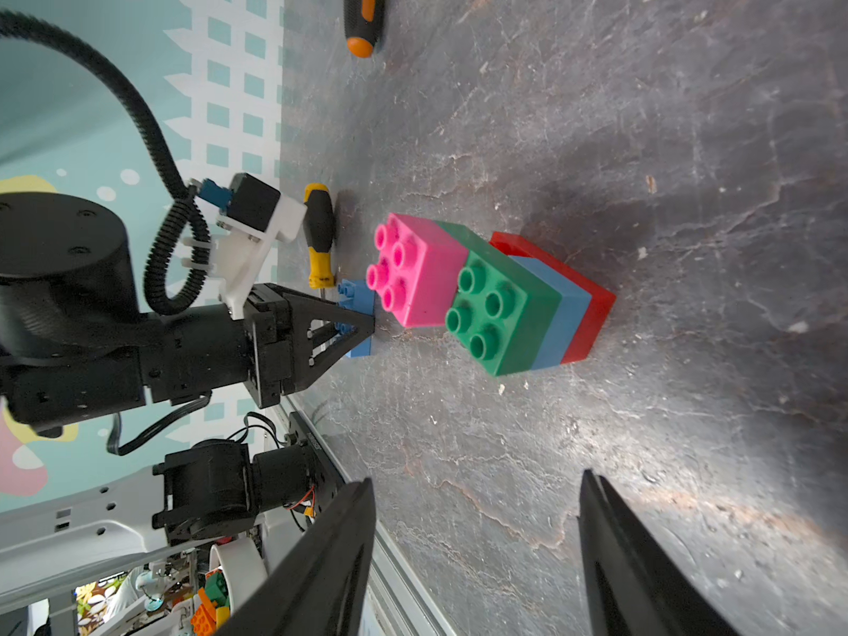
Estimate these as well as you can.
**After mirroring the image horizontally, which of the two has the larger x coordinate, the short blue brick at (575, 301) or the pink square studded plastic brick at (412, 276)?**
the pink square studded plastic brick

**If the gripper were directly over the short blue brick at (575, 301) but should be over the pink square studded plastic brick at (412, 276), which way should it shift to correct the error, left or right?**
left

